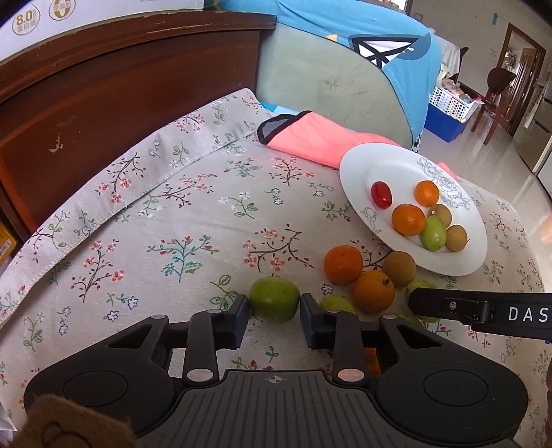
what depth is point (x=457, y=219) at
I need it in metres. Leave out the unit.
0.259
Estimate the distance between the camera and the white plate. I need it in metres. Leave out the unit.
0.277
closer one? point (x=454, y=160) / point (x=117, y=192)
point (x=117, y=192)
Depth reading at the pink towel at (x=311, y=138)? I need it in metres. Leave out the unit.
0.295
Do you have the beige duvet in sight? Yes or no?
No
